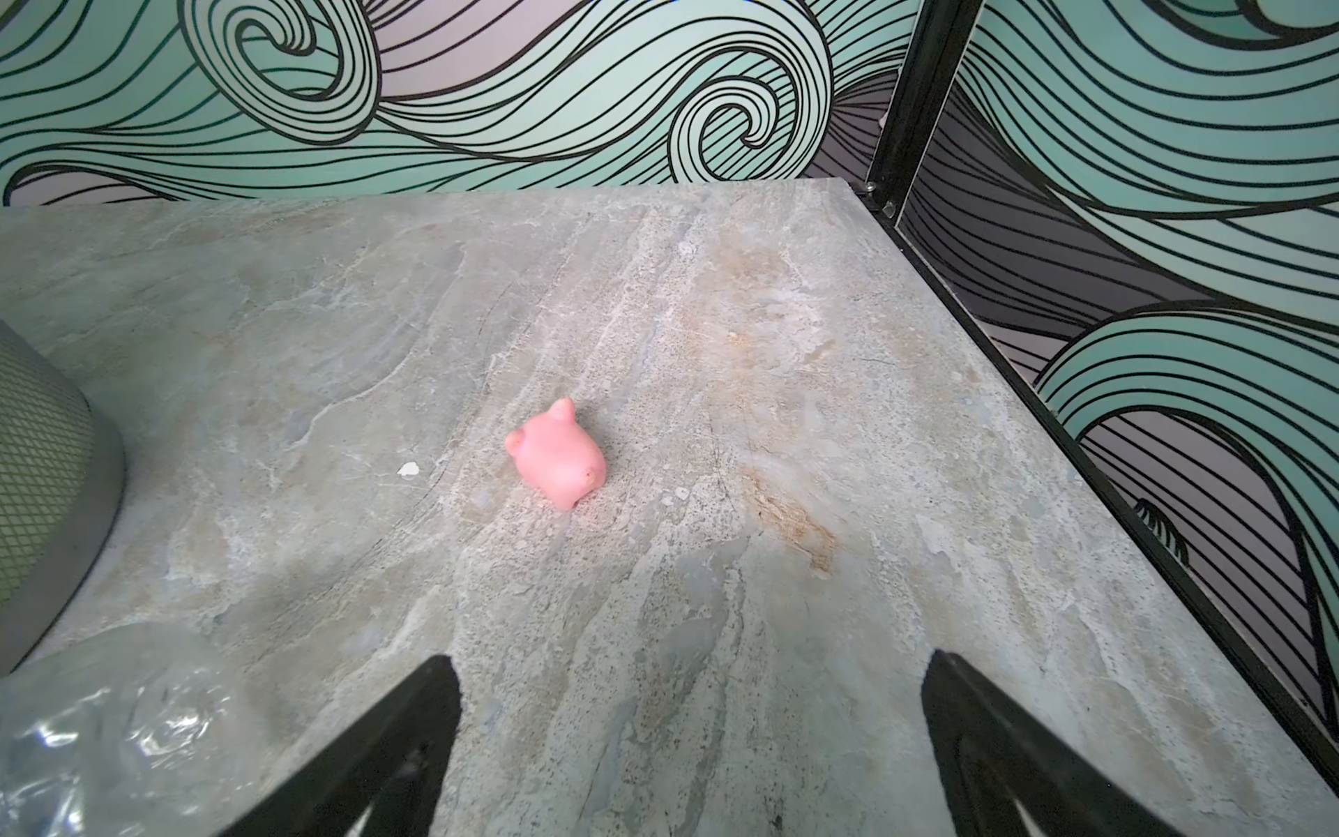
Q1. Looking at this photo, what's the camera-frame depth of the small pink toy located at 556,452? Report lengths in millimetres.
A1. 192

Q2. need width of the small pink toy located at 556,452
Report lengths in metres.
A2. 0.033

